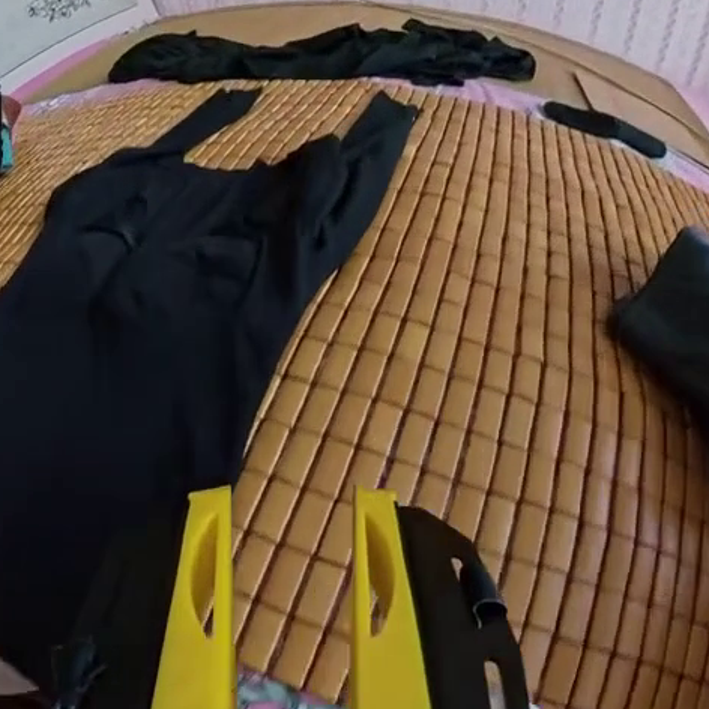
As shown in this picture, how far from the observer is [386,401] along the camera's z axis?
331 millimetres

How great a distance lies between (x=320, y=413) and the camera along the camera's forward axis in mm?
323

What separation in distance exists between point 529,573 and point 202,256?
1.348 ft

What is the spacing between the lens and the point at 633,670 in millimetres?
212

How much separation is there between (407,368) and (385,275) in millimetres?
113

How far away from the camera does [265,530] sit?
26.6 cm

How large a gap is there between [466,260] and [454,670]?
42.4 centimetres

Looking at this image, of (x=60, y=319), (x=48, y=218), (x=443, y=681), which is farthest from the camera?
(x=48, y=218)

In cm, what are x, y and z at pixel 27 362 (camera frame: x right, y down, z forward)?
(-32.9, -1.4, 35.6)

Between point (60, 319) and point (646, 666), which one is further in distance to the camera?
point (60, 319)

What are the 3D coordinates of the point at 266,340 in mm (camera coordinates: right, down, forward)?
(-74, -14, 363)

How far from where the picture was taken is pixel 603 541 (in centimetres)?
27.1

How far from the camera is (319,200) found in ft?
1.530

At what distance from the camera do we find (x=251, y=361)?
34.9 cm

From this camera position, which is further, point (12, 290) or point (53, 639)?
point (12, 290)

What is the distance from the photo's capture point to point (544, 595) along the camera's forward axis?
0.807 feet

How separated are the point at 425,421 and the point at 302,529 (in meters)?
0.125

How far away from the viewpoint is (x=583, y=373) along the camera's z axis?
36.4 centimetres

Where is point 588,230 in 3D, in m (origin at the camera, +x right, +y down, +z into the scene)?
(0.293, -0.172, 0.505)

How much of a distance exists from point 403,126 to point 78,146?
23.47 inches

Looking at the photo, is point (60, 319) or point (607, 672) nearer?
point (607, 672)

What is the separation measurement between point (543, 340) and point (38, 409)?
47.3 centimetres

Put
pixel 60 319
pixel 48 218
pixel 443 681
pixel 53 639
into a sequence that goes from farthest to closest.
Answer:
pixel 48 218
pixel 60 319
pixel 53 639
pixel 443 681
